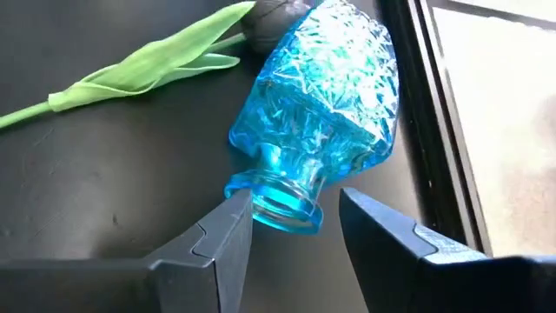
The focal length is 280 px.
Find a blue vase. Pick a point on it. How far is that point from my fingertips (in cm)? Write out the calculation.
Where the fingertips would meet: pixel (303, 202), depth ≈ 10.9 cm
Blue vase: pixel (314, 127), depth ≈ 11.9 cm
Forward = object depth − fingertip depth = 11.9 − 10.9 = 1.0 cm
Right of the fingertips ≈ 0.6 cm
Down from the fingertips ≈ -3.0 cm
Straight-line distance = √(forward² + right² + down²) = √(1.0² + 0.6² + (-3.0)²) = 3.2 cm
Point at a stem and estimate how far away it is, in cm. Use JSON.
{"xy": [41, 108], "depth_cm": 14.3}
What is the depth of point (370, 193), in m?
0.20
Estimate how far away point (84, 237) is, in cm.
13.9
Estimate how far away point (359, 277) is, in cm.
8.9
